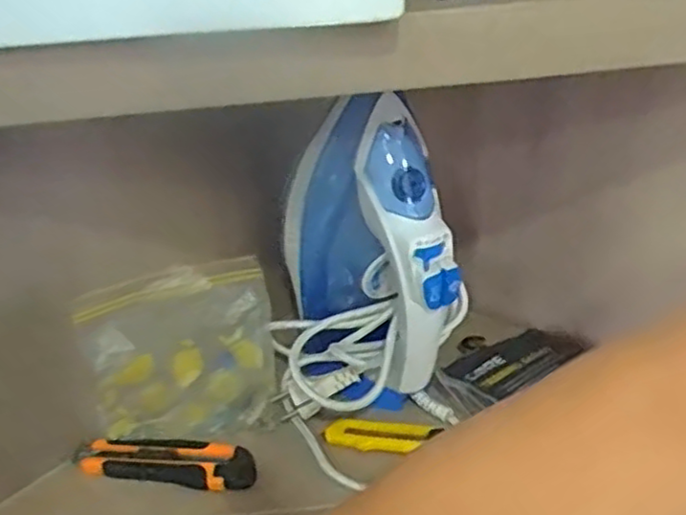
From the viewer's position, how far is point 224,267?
595 millimetres

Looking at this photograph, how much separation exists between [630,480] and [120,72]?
291mm

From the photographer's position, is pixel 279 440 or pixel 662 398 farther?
pixel 279 440

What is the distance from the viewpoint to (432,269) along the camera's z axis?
498 mm

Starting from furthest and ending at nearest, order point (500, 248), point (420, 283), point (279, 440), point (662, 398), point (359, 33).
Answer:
point (500, 248)
point (279, 440)
point (420, 283)
point (359, 33)
point (662, 398)

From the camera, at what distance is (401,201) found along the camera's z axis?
1.689 ft

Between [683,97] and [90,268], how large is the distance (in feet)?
1.482

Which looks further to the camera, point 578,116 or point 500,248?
point 500,248

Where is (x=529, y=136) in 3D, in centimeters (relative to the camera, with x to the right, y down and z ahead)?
(14.9, -9.6, 56.3)

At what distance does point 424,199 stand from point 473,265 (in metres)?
0.223

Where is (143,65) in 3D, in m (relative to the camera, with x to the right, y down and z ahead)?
(-0.100, -0.096, 0.352)

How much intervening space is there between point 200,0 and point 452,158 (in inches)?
13.77

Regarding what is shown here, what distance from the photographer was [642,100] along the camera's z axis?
503mm

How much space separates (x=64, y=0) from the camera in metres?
0.257

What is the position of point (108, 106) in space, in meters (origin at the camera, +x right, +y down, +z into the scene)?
(-0.121, -0.078, 0.364)

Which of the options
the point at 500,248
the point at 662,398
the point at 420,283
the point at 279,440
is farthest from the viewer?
the point at 500,248

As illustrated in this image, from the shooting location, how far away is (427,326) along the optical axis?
539mm

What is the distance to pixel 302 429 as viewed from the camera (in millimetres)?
591

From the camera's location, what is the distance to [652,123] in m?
0.521

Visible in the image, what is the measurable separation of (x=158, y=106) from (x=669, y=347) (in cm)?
26.4

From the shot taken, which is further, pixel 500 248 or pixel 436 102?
pixel 500 248

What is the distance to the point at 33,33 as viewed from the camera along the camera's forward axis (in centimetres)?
31.4

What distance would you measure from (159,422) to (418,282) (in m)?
0.259
